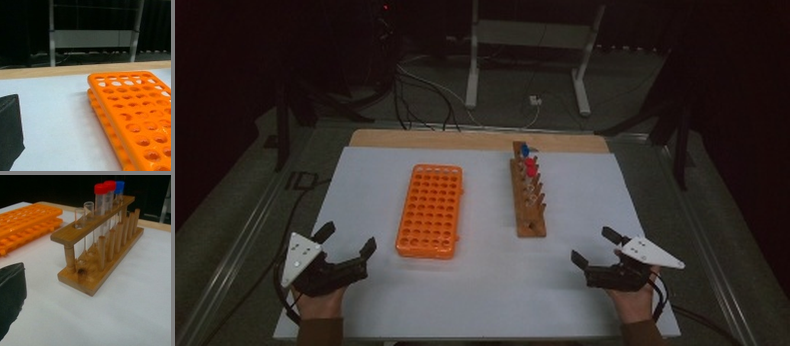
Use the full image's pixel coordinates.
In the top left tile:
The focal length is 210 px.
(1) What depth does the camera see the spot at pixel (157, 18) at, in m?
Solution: I'd say 2.446 meters.
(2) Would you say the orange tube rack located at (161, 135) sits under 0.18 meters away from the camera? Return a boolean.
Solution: False
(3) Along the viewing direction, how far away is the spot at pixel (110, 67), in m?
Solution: 0.583 meters, roughly.
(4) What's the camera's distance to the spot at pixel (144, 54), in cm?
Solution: Roughly 257.0 centimeters from the viewpoint.
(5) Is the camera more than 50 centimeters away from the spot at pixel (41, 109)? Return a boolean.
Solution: False
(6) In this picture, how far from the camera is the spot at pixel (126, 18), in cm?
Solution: About 221.8 centimeters from the camera.
